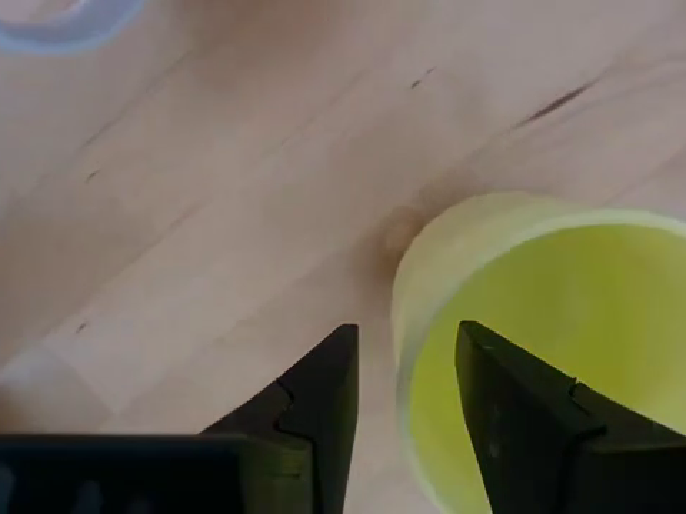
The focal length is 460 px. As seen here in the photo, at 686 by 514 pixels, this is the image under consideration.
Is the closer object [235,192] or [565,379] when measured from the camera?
[565,379]

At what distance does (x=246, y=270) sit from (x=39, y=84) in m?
0.104

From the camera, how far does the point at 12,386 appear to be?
203mm

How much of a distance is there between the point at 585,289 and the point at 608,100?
0.070m

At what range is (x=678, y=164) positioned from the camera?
6.73 inches

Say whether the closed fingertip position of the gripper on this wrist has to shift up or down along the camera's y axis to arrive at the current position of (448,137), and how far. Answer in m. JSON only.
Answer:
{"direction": "up", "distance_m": 0.065}

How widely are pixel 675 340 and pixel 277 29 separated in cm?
16.4

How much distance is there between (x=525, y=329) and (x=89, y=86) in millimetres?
191

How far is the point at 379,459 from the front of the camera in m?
0.204

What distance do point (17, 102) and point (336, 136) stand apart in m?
0.123

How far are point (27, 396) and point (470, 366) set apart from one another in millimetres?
202

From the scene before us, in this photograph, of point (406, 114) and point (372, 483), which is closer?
point (406, 114)

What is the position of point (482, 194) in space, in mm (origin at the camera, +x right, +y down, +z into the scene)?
(54, -24, 177)

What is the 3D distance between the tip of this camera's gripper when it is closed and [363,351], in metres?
0.085

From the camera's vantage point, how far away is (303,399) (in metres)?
0.069

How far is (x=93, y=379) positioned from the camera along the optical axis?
0.200 metres

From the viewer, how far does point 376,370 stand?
0.194 m

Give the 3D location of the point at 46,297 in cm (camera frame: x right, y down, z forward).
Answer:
(-12.4, 1.7, 19.5)

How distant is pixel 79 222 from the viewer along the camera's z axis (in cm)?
18.7

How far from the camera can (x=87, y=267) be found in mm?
191

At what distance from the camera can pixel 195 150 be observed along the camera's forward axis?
17.8 cm

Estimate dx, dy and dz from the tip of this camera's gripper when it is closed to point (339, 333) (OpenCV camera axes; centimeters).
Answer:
(-1.3, -0.5, -1.6)

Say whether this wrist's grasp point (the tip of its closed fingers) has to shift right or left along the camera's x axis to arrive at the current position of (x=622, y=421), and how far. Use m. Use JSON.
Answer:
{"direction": "right", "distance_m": 0.024}

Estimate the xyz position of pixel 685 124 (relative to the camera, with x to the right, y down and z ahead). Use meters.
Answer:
(0.127, -0.049, 0.168)

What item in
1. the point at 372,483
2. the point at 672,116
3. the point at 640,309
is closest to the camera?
the point at 640,309

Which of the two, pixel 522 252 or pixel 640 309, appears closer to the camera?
pixel 640 309

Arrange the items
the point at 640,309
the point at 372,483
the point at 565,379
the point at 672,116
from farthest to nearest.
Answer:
the point at 372,483 > the point at 672,116 > the point at 640,309 > the point at 565,379
